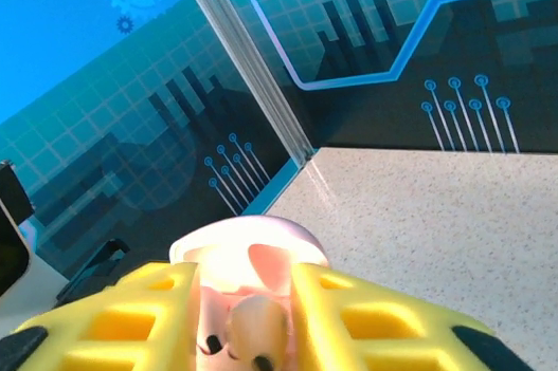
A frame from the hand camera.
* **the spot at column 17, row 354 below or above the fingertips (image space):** below
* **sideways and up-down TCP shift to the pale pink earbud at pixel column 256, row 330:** 0.2 cm to the right and 1.0 cm down
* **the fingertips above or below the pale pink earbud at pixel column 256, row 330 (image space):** above
